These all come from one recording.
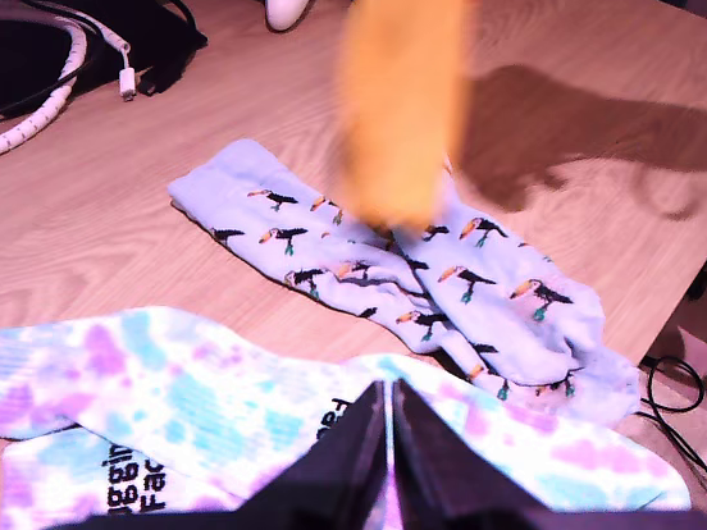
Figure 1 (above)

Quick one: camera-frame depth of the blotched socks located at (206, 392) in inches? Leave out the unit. 11.4
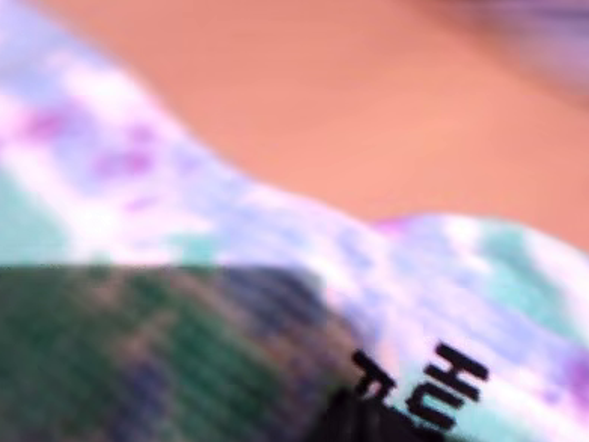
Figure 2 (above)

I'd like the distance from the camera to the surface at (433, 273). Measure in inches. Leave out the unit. 5.4
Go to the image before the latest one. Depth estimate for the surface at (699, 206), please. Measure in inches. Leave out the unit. 16.8
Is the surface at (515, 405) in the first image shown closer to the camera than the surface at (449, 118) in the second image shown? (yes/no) No
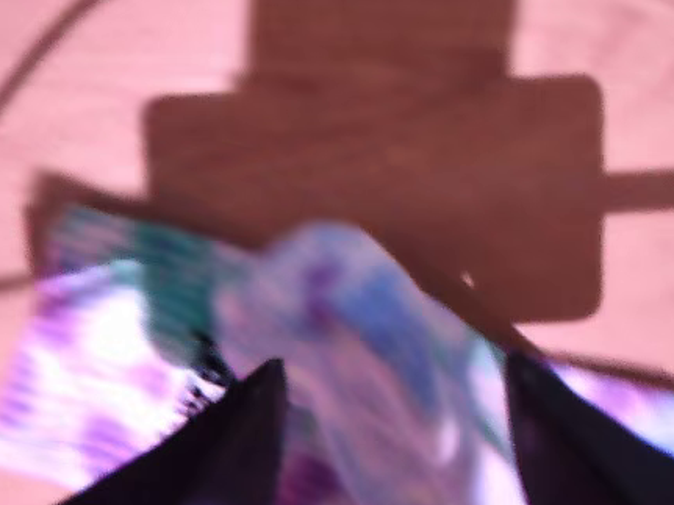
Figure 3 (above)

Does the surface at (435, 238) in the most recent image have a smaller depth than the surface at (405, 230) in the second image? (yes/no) No
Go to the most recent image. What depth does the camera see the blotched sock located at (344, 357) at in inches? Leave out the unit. 7.3
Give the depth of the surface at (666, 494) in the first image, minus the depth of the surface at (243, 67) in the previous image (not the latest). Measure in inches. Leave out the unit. 4.1
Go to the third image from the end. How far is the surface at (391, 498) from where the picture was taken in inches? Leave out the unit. 10.0
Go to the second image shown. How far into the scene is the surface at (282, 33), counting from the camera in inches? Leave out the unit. 6.5
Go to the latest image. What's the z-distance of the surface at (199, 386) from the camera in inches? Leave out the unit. 7.5
